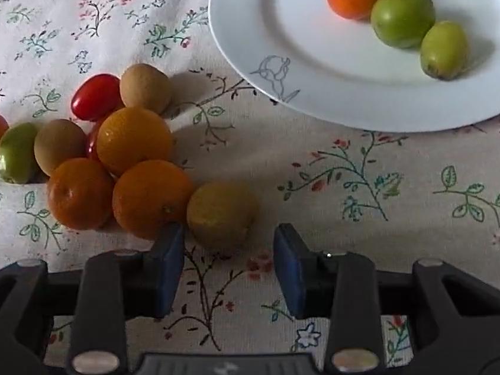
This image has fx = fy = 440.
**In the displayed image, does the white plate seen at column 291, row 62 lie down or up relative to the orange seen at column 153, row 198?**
up

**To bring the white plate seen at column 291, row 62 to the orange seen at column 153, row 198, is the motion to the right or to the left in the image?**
left

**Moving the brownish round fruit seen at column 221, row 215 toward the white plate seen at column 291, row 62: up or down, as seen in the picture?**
up

